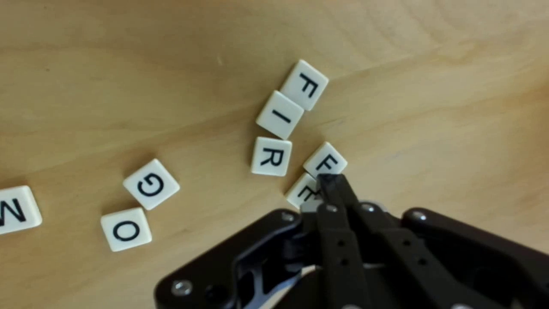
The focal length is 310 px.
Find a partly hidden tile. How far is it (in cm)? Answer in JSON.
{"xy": [19, 213], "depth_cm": 13.4}
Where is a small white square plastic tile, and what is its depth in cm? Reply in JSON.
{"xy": [125, 224], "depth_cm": 14.8}
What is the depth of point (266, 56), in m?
0.15
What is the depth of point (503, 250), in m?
0.10
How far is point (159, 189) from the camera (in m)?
0.15
